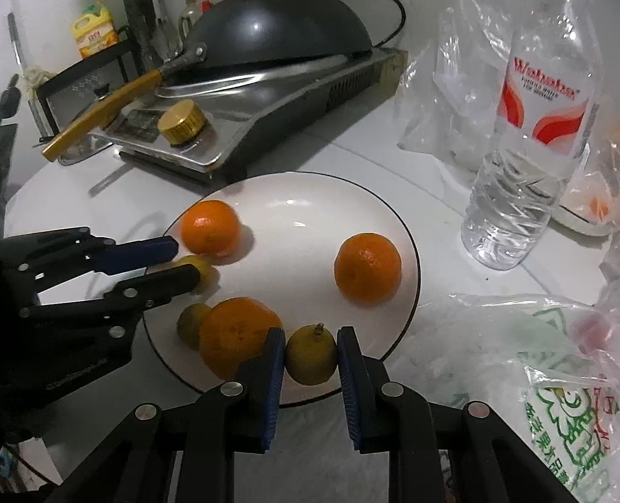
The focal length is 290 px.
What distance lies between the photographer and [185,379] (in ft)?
0.409

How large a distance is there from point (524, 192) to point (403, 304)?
0.347 feet

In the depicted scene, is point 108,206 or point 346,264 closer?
point 346,264

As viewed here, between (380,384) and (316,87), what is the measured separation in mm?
266

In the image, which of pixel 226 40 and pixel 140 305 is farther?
pixel 226 40

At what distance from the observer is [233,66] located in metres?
0.282

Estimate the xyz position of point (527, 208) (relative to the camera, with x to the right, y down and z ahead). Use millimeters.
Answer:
(140, -29, 144)

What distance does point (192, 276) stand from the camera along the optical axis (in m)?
0.161

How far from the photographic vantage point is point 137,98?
273 millimetres

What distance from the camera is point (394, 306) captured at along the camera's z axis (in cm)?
15.7

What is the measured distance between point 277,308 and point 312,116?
0.251m

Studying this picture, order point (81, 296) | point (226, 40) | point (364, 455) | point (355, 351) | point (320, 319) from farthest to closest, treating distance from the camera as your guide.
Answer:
point (226, 40) → point (81, 296) → point (320, 319) → point (364, 455) → point (355, 351)

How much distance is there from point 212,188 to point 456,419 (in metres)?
0.280

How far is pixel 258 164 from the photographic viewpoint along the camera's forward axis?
29.5 cm

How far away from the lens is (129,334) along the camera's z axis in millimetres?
107

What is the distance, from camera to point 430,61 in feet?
0.707

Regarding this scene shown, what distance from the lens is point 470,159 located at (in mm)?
256

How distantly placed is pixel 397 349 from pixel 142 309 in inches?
5.68

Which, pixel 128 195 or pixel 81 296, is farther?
pixel 128 195

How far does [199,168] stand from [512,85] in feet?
0.710

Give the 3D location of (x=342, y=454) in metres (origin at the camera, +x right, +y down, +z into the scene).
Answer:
(0.017, 0.105, 0.120)

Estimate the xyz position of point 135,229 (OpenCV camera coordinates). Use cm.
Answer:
(-17.7, -2.3, 25.1)

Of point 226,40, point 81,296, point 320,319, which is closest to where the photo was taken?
point 320,319
